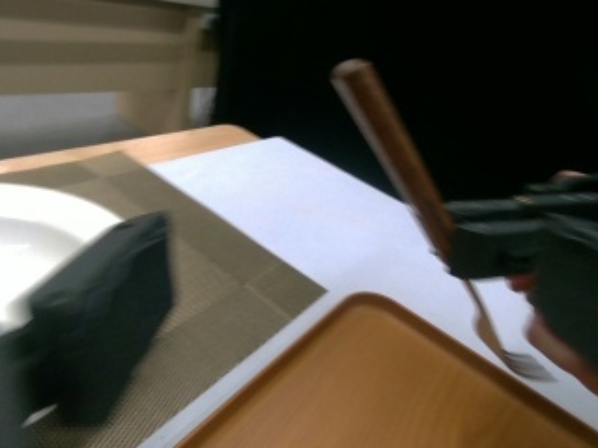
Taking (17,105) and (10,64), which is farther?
(17,105)

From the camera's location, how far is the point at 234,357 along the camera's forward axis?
27.6cm

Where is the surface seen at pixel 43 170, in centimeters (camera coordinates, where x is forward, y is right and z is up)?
(40.6, -25.2, 5.3)

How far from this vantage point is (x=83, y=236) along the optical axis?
0.971ft

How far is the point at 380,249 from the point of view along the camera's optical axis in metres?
0.434

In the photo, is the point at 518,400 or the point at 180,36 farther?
the point at 180,36

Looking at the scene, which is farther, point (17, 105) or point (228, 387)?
point (17, 105)

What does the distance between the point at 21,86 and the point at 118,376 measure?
1615 mm

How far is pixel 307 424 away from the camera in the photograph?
0.796 feet

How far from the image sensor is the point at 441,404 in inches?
10.93

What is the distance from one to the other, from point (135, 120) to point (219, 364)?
217.3 cm

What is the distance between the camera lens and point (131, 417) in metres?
0.227

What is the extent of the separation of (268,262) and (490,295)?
0.230m

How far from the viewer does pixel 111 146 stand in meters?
0.517

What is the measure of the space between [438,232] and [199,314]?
19.9 cm

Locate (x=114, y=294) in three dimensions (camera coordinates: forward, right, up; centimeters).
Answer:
(7.2, -3.2, -1.2)

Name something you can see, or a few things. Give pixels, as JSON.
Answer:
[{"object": "metal tines", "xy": [516, 359]}]

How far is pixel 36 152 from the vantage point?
174.0cm
